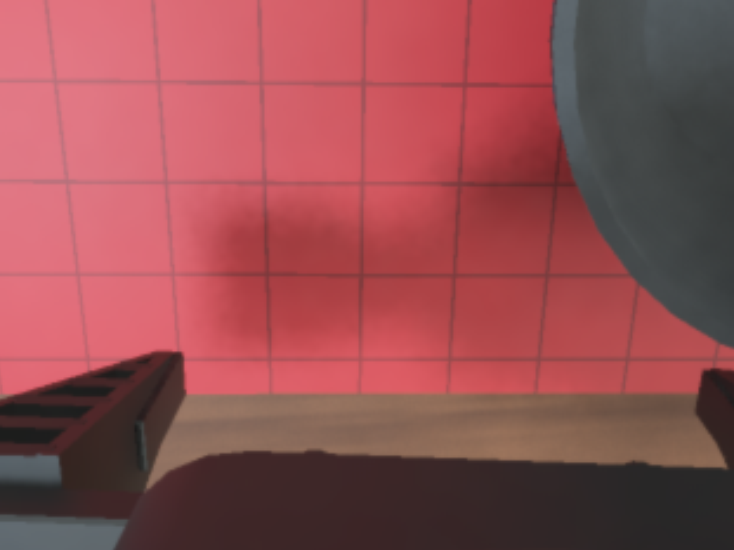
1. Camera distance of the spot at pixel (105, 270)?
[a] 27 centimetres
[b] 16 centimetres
[b] 16 centimetres
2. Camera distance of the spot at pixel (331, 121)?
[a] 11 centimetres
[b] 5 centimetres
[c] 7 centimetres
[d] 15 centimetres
[d] 15 centimetres
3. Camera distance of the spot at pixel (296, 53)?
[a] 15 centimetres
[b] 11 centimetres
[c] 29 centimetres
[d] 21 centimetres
[a] 15 centimetres
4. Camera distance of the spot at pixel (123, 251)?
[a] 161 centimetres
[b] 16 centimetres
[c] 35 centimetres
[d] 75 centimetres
[b] 16 centimetres
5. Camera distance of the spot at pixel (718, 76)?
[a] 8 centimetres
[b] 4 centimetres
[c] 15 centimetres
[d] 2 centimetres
[c] 15 centimetres
